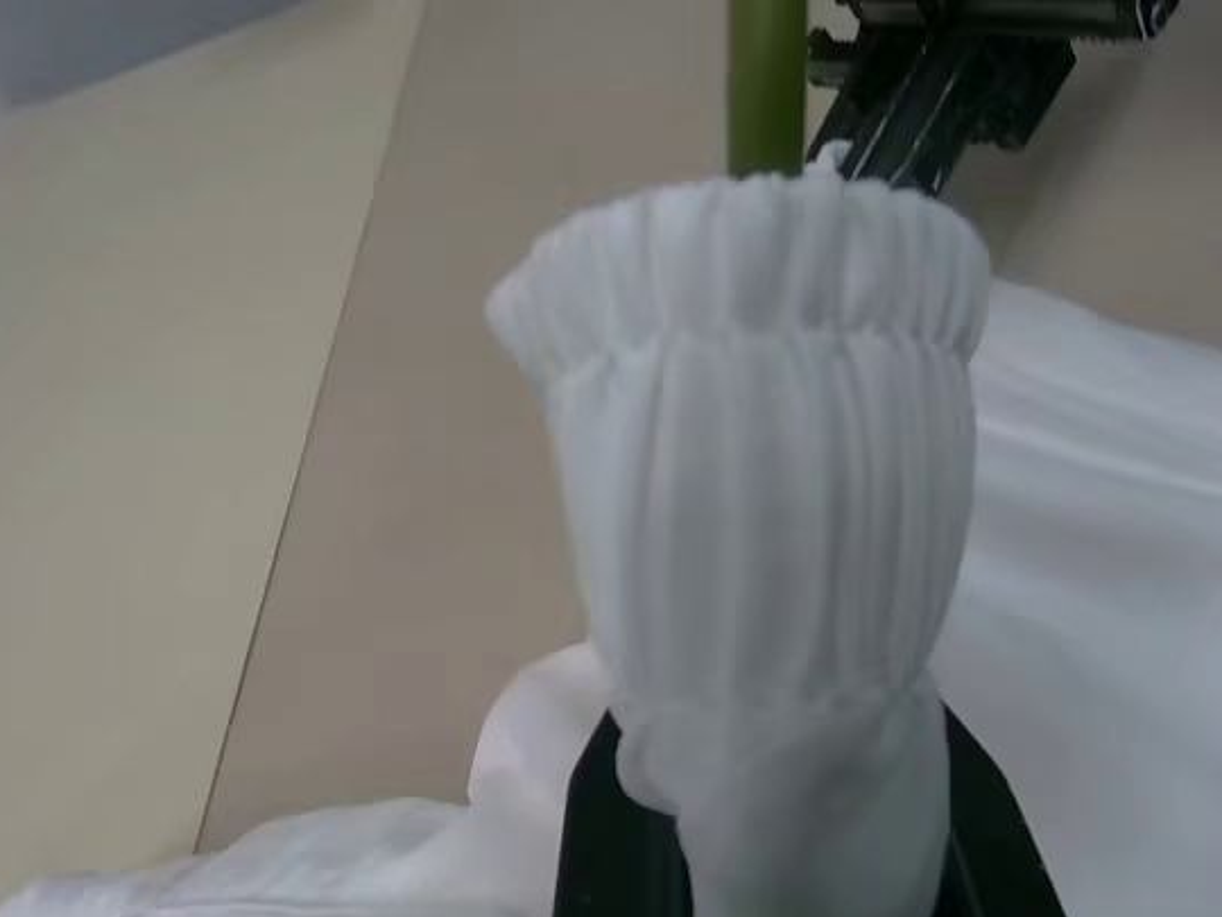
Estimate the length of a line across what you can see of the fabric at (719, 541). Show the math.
Real size ~ 4.9 cm
Edges: (692, 896), (747, 180)
Size in pixels = sqrt((747 - 692)**2 + (896 - 180)**2) = 718 px
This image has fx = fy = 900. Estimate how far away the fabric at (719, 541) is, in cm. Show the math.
Distance from the camera = focal length * real size / size in pixels = 900 * 4.9 / 718 = 6.1 cm
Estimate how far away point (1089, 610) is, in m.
0.21
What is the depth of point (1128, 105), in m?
0.30
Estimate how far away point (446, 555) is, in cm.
27.9
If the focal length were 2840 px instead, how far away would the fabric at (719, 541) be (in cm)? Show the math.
Distance from the camera = focal length * real size / size in pixels = 2840 * 4.9 / 718 = 19.4 cm
